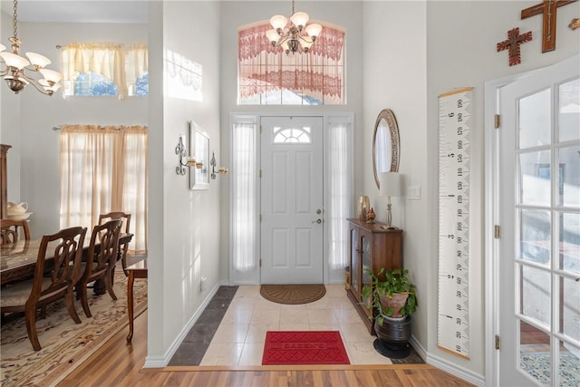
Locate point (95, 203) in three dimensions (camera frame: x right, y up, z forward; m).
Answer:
(-3.68, -0.19, 4.55)

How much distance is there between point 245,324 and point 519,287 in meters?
2.33

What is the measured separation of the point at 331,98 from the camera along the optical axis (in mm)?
3750

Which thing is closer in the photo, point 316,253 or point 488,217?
point 488,217

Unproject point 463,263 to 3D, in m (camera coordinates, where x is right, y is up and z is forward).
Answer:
(1.31, -0.53, 1.82)

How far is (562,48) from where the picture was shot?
1.44 m

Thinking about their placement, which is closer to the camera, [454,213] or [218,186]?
[454,213]

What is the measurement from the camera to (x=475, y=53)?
1.77m

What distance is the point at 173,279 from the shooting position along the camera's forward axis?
6.76 ft

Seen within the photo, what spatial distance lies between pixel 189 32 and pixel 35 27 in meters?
4.74

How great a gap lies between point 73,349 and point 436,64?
12.7 feet

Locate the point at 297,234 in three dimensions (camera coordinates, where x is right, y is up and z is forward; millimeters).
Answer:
(116, -615, 3633)

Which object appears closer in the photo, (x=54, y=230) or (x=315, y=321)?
(x=315, y=321)

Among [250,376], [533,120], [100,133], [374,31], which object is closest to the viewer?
[533,120]

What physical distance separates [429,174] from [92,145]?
555 centimetres

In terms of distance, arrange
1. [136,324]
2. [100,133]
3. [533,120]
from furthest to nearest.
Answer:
1. [100,133]
2. [136,324]
3. [533,120]

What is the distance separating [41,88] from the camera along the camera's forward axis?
466 cm

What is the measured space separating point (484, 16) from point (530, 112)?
80 centimetres

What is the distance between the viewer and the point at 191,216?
2482 mm

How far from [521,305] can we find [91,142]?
629cm

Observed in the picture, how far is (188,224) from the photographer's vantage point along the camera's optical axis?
2.38 m

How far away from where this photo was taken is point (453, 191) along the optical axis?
1855mm

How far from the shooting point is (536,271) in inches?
59.0
